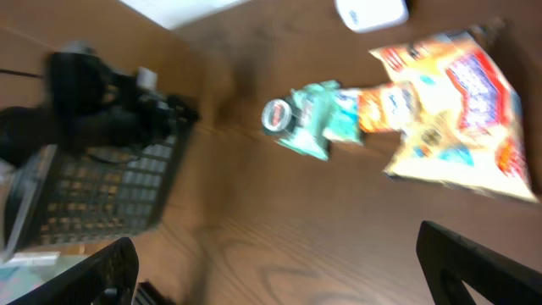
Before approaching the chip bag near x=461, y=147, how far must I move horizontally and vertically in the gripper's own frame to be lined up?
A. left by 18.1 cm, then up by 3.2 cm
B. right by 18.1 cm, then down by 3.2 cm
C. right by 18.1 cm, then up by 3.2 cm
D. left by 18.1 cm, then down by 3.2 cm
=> B
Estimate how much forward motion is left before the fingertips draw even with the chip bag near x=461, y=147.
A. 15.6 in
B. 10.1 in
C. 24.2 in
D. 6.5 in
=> D
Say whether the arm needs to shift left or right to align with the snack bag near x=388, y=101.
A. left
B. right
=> B
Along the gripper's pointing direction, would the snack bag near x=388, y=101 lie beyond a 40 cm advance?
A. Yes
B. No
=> B
